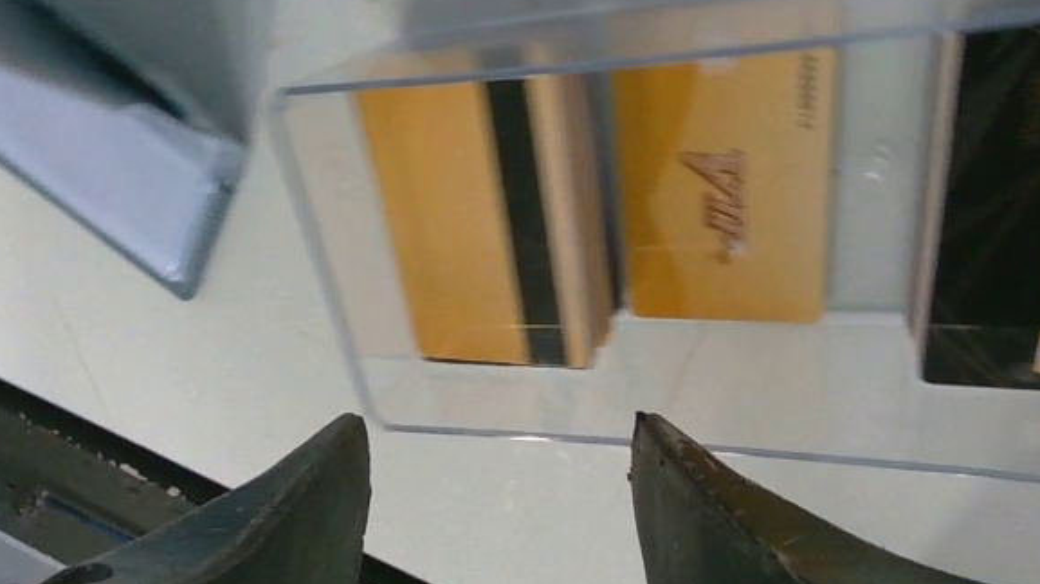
<question>Between the card holder at [94, 130] and the yellow credit card at [727, 121], what's the distance, in m?</question>
<answer>0.210</answer>
<question>Quick check: the yellow credit card at [727, 121] wider than 0.03 metres?</question>
<answer>yes</answer>
<question>What's the z-distance of the yellow credit card at [727, 121] from the camera, in m?</question>
<answer>0.198</answer>
